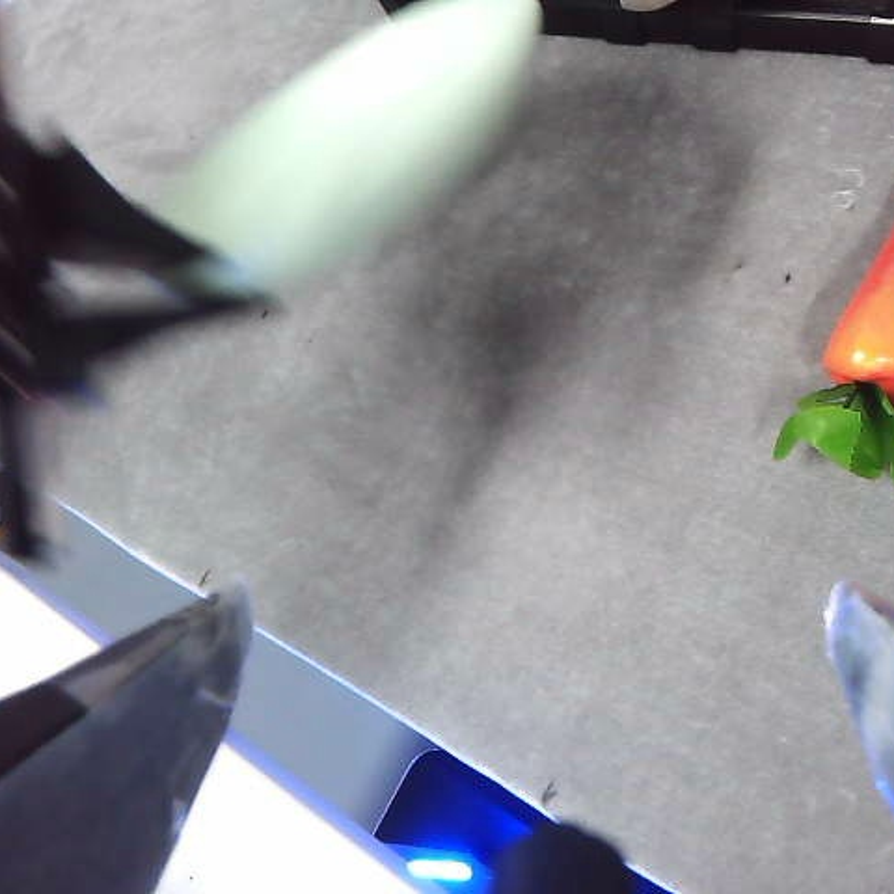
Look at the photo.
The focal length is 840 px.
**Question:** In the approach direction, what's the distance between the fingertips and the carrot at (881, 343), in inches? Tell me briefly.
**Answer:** The approach-axis offset between the TCP and the carrot at (881, 343) is 7.9 in.

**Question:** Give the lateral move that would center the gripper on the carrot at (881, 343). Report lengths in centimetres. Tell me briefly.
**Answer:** The off-center distance of the carrot at (881, 343) from the gripper centerline is 13.0 cm right.

